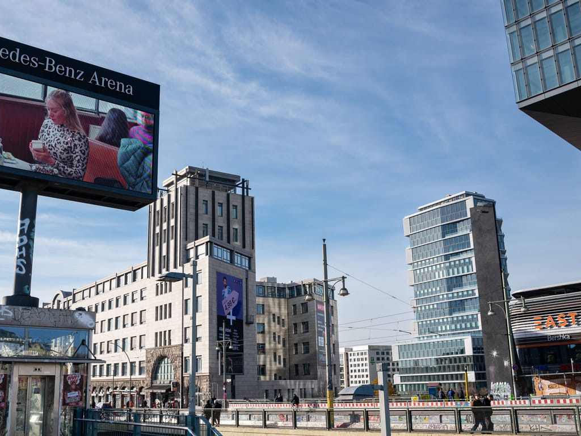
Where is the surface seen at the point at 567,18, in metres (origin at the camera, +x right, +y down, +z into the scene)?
(19.68, -14.21, 42.76)

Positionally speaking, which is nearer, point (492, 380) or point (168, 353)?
point (492, 380)

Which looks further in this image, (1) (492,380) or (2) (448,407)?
(1) (492,380)

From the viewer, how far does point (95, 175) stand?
2925 centimetres

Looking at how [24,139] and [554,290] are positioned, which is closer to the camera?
[24,139]

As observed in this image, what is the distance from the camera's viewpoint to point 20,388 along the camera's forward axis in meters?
22.9

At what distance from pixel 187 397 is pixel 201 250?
17.6 metres

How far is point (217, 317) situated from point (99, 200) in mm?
40333

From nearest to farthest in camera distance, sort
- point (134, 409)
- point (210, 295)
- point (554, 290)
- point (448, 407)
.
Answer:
point (448, 407) → point (134, 409) → point (554, 290) → point (210, 295)

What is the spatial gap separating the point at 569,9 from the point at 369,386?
30.6 m

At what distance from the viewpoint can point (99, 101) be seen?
30354mm

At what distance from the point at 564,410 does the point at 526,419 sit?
139 centimetres

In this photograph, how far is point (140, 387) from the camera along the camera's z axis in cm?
7552

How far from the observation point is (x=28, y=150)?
27157mm

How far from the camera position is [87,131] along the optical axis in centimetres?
2957

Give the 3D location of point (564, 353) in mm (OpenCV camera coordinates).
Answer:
(22269, 11066, 48859)

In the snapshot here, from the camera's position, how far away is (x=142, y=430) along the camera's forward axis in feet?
66.1

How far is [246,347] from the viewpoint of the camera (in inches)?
2881

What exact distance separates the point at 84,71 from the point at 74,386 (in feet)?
52.8

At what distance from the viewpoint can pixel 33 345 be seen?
76.2 ft

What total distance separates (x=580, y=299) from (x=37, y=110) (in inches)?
1705

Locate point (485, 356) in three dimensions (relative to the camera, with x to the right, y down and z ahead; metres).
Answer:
(16.44, 11.71, 50.26)

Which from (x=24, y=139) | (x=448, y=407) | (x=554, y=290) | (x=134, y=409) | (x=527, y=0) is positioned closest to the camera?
(x=448, y=407)
